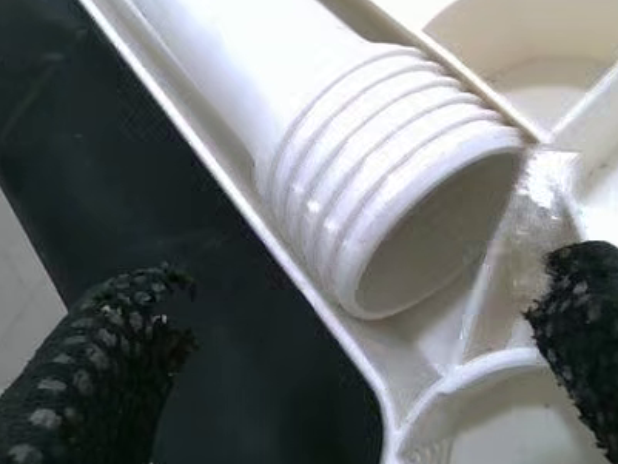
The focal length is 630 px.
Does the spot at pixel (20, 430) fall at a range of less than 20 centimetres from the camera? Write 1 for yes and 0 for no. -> 1
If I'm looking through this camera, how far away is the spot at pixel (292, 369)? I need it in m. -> 0.17 metres
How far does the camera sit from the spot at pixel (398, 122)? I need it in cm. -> 11 centimetres
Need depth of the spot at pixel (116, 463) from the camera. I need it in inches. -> 3 inches
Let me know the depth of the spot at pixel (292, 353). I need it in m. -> 0.17 metres
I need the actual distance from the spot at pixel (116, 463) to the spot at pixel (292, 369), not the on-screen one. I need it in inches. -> 4 inches
